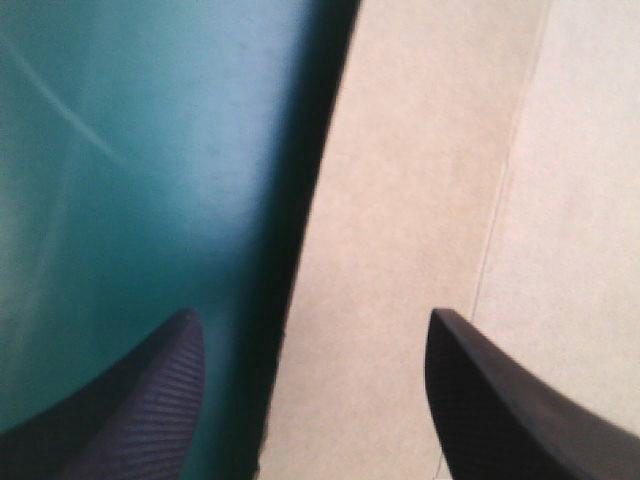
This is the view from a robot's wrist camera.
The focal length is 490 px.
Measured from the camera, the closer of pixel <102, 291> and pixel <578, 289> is pixel <102, 291>.
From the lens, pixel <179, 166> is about 17 cm away.
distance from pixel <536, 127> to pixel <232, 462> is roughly 18 cm
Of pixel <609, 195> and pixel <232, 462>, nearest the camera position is pixel <232, 462>.
